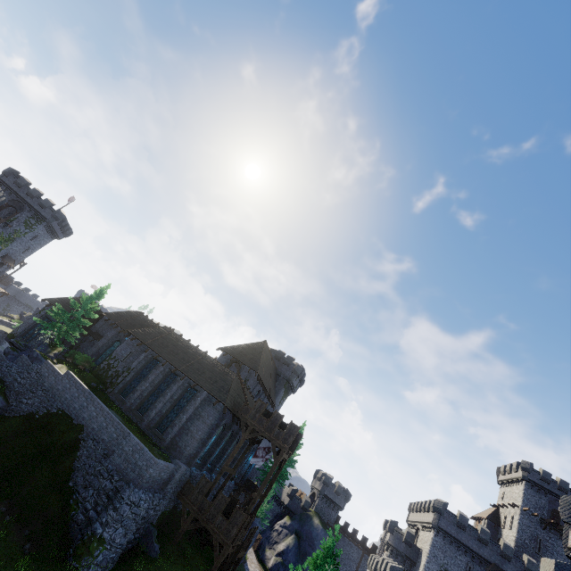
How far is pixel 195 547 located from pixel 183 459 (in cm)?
801

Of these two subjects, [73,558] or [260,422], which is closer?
[73,558]

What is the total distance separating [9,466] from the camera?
65.3 ft

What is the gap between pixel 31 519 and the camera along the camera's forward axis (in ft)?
58.1

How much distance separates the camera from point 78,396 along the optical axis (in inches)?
989

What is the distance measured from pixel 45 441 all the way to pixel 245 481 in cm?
2901

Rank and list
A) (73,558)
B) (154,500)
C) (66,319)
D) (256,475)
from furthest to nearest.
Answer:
(256,475)
(66,319)
(154,500)
(73,558)

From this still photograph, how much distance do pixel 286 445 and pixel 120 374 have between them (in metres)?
19.3

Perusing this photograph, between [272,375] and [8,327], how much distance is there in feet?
131

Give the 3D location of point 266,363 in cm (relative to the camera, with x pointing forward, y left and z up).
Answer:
(4441, 298, -1214)

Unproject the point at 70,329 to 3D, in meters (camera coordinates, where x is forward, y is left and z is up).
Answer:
(30.66, 23.04, -4.74)

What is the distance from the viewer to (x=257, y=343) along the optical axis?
144ft

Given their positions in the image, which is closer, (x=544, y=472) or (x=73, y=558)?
(x=73, y=558)

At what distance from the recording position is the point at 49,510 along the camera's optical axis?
61.1ft

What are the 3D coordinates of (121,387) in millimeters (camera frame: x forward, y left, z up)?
(29750, 17060, -10645)

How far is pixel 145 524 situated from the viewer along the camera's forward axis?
69.3ft

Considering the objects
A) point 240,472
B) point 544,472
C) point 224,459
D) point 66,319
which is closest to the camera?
point 66,319

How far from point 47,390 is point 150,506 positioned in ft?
47.0

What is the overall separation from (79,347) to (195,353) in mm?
17518

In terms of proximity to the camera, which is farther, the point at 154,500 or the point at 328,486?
the point at 328,486

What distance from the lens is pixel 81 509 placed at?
19.3 meters

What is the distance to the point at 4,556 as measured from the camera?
15.1m

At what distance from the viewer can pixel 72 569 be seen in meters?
16.5
